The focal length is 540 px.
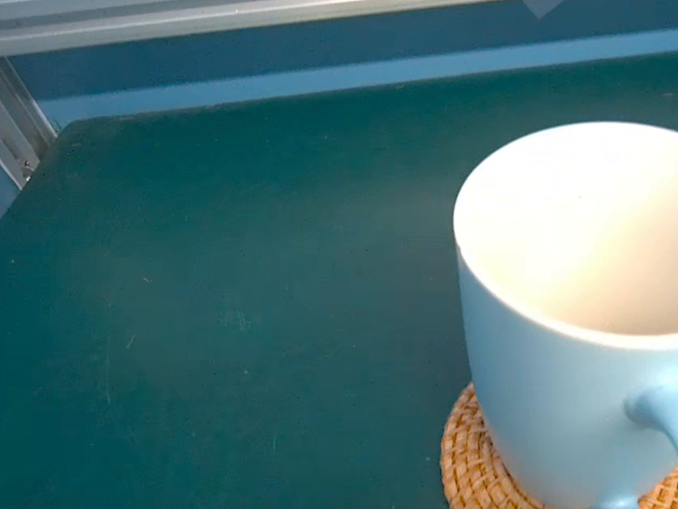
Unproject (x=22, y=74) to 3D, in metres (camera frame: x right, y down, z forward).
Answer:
(-0.220, -0.117, 0.481)

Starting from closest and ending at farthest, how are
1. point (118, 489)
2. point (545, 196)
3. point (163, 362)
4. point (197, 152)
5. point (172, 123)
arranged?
point (545, 196)
point (118, 489)
point (163, 362)
point (197, 152)
point (172, 123)

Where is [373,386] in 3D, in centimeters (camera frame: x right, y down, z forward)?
(1.7, 5.5, 23.8)

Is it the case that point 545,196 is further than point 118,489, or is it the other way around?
point 118,489

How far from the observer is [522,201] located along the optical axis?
0.516 feet

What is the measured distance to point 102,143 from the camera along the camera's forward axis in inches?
17.58

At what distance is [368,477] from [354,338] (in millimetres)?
68

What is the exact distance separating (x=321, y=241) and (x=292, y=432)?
4.47 inches

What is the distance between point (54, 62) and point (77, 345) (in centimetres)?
25.3

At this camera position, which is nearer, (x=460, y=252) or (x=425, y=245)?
(x=460, y=252)

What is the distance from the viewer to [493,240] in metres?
0.153

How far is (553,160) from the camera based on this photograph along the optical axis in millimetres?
154

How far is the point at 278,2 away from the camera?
0.380 meters

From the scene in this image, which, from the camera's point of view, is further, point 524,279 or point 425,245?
point 425,245

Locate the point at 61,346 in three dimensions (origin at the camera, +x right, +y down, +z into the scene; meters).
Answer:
(-0.130, 0.045, 0.303)

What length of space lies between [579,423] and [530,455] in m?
0.025

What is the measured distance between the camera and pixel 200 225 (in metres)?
0.352

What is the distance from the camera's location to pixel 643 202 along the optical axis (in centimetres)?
15.0

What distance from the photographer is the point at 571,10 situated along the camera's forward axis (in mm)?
401

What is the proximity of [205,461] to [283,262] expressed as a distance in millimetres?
111

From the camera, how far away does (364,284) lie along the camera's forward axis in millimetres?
285

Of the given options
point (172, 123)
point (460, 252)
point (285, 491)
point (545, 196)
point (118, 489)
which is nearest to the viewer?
point (460, 252)

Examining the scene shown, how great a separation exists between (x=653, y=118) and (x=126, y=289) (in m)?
0.334
